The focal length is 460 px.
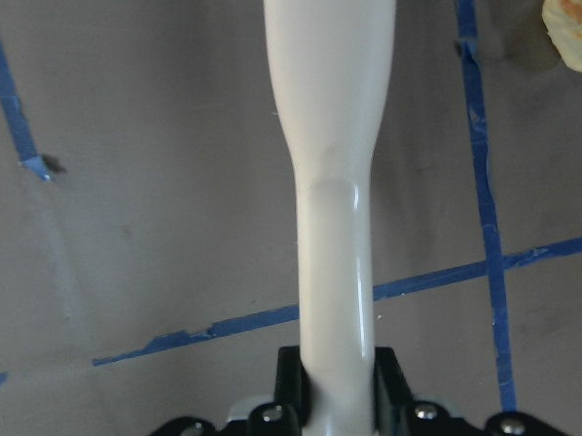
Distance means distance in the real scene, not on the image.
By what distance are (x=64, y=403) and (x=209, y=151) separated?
0.625ft

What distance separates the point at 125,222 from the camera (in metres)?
0.266

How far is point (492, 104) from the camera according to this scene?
0.839 ft

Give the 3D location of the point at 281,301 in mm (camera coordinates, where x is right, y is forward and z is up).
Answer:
(-6, 286, -52)

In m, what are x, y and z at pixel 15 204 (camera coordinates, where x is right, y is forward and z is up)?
(-0.154, 0.260, 0.007)

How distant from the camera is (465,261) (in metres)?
0.285

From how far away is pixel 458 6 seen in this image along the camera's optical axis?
23.8cm

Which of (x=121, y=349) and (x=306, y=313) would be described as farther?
(x=121, y=349)

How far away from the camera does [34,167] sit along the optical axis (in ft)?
0.834

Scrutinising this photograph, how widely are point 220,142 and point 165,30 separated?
6.3cm

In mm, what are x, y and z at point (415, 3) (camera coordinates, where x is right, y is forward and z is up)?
(65, 238, 113)

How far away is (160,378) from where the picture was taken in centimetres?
29.6

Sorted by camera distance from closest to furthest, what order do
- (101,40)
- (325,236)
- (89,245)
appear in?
(325,236) → (101,40) → (89,245)

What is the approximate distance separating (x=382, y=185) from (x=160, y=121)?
131mm

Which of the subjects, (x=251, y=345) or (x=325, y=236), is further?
(x=251, y=345)

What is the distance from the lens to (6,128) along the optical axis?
247 millimetres

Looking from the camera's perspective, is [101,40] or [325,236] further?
[101,40]

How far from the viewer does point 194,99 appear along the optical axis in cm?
24.7

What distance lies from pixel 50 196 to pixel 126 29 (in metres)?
0.101

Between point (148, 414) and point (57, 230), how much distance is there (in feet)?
0.434

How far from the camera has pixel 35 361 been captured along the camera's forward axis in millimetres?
289

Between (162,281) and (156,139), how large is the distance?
3.36 inches

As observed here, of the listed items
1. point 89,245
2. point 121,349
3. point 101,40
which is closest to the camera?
point 101,40
